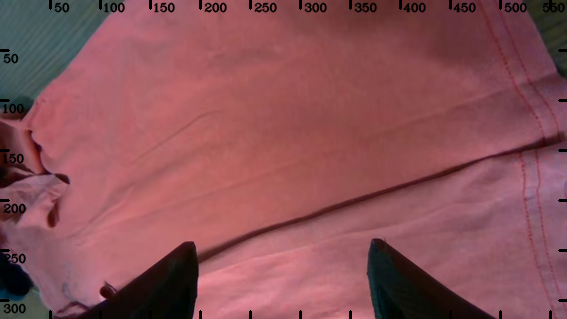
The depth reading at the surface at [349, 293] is 23.4 cm.
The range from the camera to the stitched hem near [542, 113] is 15.5 cm.
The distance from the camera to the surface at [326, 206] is 22.1 cm.
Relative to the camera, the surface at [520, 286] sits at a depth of 18.2 cm.
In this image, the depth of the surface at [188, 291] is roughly 8.7 cm.
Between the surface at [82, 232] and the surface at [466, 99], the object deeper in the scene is the surface at [82, 232].
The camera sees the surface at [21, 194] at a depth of 39.8 cm.
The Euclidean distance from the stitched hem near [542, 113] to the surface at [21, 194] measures 56.5 cm.
